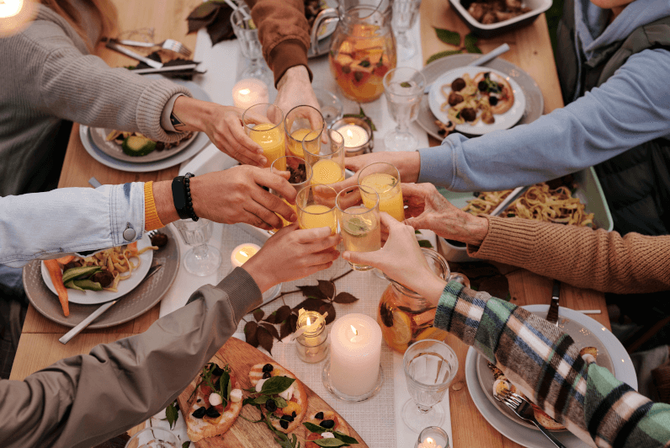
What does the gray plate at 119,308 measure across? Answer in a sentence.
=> It measures about 24 centimetres.
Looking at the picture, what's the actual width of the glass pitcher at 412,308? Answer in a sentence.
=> I'd estimate 16 centimetres.
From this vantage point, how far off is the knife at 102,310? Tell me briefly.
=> Roughly 107 centimetres from the viewpoint.
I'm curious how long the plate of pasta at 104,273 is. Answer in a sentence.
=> That's around 20 centimetres.
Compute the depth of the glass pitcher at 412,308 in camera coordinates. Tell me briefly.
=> Depth: 97 centimetres.
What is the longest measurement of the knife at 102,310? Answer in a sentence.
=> I'd say 21 centimetres.
